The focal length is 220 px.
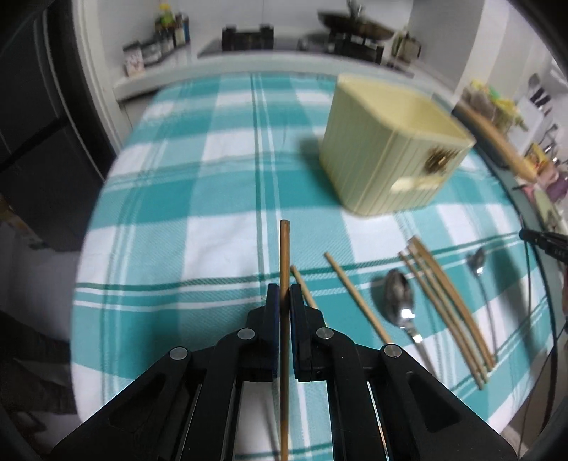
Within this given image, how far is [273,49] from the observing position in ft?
1.640

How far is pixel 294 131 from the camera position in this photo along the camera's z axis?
332 mm

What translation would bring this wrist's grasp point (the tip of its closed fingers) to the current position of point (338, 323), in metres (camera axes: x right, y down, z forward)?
(0.052, 0.047, 0.056)

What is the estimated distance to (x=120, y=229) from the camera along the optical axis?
0.707 ft

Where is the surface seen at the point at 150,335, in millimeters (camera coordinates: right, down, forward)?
(-123, 94, 162)

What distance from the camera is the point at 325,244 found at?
0.751ft

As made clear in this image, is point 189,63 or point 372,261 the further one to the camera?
point 189,63

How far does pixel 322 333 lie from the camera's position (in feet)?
0.224

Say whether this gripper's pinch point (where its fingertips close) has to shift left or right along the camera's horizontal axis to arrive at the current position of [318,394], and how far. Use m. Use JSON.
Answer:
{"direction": "right", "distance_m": 0.032}

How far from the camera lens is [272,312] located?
0.081 metres

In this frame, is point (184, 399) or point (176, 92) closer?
point (184, 399)

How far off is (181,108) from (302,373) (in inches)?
19.23

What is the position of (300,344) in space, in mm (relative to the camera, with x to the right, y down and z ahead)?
(6, 35, 63)

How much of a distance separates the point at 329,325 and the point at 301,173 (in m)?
0.191

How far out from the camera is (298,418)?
0.138m

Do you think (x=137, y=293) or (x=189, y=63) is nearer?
(x=137, y=293)

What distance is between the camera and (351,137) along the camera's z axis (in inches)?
7.90

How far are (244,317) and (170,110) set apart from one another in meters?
0.432

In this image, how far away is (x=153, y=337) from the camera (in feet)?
0.530

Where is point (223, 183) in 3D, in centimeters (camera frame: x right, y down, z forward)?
(-7.3, -6.4, 26.1)

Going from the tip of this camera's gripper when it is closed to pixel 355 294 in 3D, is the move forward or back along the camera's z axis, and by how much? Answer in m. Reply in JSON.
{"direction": "forward", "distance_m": 0.068}

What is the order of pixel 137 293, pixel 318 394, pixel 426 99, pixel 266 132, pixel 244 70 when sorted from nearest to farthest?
pixel 318 394, pixel 137 293, pixel 426 99, pixel 266 132, pixel 244 70

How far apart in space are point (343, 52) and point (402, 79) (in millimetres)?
246

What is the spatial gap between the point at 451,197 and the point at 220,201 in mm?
370

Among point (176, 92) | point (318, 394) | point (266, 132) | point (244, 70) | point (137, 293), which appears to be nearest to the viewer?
point (318, 394)

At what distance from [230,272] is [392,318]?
0.165 metres

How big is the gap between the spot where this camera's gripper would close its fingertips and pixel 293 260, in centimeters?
8.7
